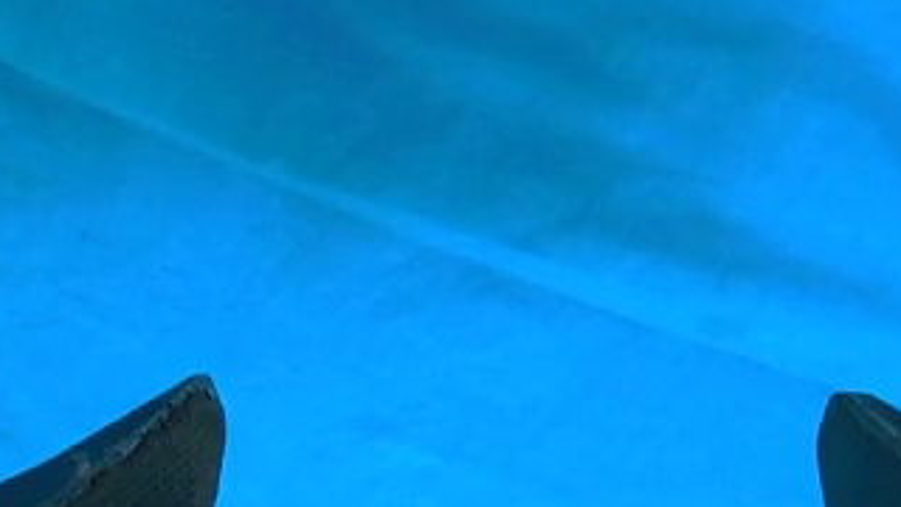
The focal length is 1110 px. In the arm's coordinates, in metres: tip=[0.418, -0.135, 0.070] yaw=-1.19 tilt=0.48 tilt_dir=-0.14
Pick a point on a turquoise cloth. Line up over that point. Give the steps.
Turquoise cloth: at (550, 38)
Where the gripper would land: (458, 240)
Offset right in the image ≈ 0.016 m
Offset up in the image ≈ 0.037 m
Image right, in the arm's axes = (cos(yaw), sin(yaw)) = (cos(-1.19), sin(-1.19)) = (0.372, -0.928)
Image up, in the arm's axes = (-sin(yaw), cos(yaw)) = (0.928, 0.372)
Move = offset right * image right + offset up * image up = 0.016 * (0.372, -0.928) + 0.037 * (0.928, 0.372) = (0.040, -0.001) m
Target = tip + move = (0.418, -0.135) + (0.040, -0.001) = (0.458, -0.136) m
Distance to move = sqrt(0.040^2 + (-0.001)^2) = 0.040 m
Lined up already (within 0.02 m)? 0.040 >= 0.02, so no
